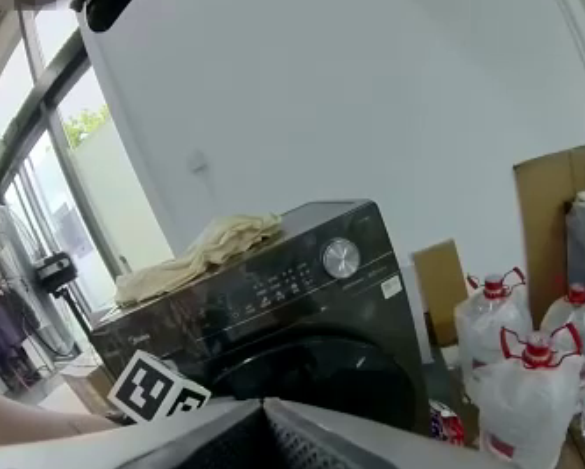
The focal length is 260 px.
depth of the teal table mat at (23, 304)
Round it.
Not in view.
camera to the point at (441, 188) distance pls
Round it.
1.09m.
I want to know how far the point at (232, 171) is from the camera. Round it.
1.26m.
